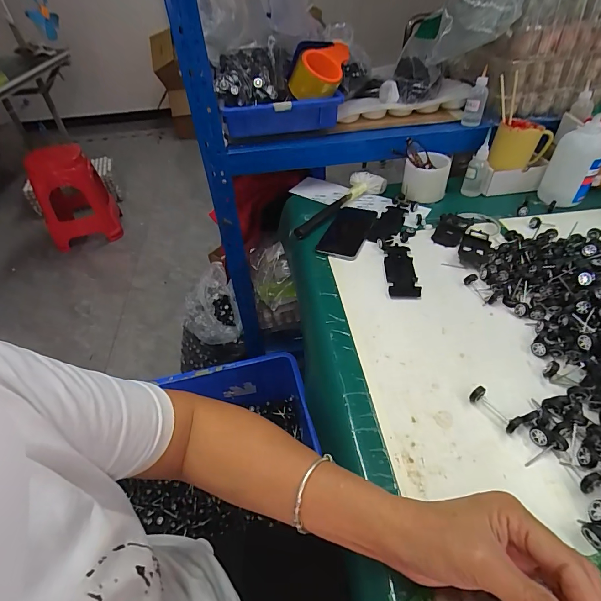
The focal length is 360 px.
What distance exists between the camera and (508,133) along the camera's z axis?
704 mm

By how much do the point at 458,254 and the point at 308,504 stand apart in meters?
0.48

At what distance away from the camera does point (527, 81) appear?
0.74 metres

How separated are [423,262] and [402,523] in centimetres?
43.0

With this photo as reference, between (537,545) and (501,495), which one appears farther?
(501,495)

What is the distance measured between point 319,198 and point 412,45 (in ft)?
1.28

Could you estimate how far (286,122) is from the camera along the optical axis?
2.344ft

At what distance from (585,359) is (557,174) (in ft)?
1.48

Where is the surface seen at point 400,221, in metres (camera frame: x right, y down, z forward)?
(0.194, -0.154, 0.694)

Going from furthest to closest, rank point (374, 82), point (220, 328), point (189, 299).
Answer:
1. point (189, 299)
2. point (220, 328)
3. point (374, 82)

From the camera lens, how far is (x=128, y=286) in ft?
6.10

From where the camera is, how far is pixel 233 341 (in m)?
1.23

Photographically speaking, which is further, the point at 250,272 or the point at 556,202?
the point at 250,272

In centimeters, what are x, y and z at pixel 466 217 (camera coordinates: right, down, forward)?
(32.2, -16.0, 69.0)

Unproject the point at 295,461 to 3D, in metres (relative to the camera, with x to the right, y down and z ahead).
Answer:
(-0.004, 0.139, 0.309)

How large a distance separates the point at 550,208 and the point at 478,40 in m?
0.35

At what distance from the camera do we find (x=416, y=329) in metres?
0.49

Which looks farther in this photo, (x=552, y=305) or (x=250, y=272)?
(x=250, y=272)

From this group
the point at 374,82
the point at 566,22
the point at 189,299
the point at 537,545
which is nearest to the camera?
the point at 537,545

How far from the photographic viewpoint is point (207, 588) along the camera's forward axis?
14.87 inches

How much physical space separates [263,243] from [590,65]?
78.4 cm

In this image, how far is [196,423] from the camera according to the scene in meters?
0.33

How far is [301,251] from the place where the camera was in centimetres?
74.6
